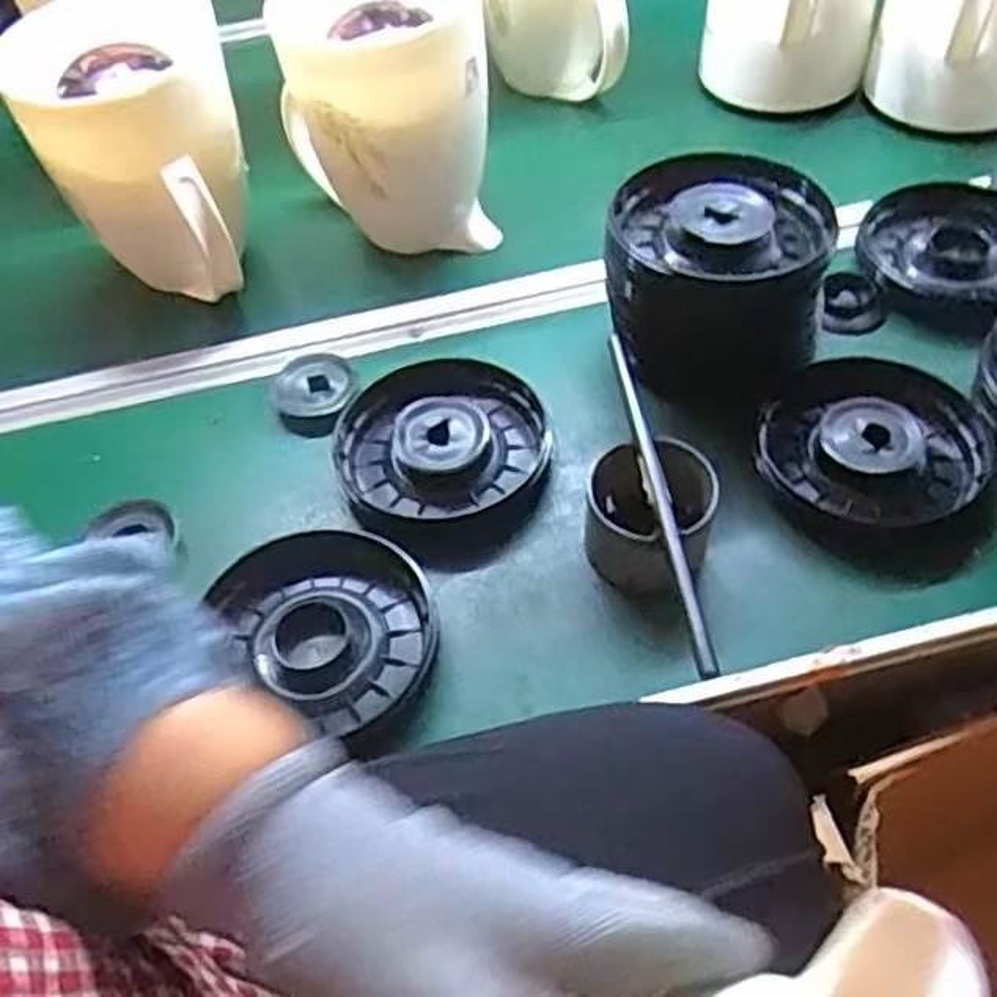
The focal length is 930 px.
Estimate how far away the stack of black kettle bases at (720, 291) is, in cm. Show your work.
Endpoints: (713, 152), (713, 402)
Actual size: about 16.7 cm
Size in pixels = 402 - 152 = 250 px
Distance from the camera = focal length * actual size / size in pixels = 930 * 16.7 / 250 = 62.1 cm
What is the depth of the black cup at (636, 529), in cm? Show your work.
Endpoints: (656, 437), (655, 595)
Actual size: about 9.3 cm
Size in pixels = sqrt((656 - 655)^2 + (595 - 437)^2) = 158 px
Distance from the camera = focal length * actual size / size in pixels = 930 * 9.3 / 158 = 54.7 cm
